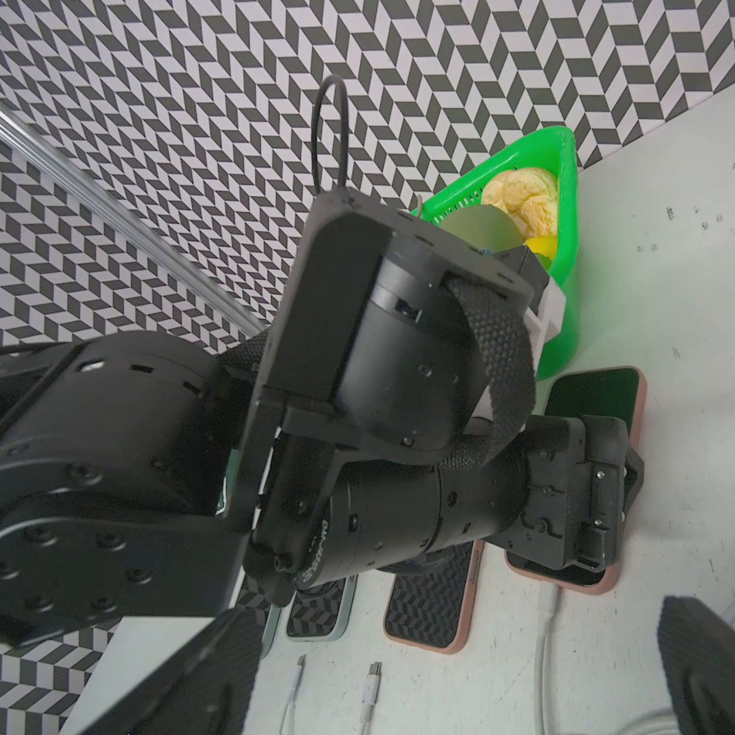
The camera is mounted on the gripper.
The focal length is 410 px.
1. my fingertips and the phone at (432,598), less than 40 cm apart?
(a) No
(b) Yes
b
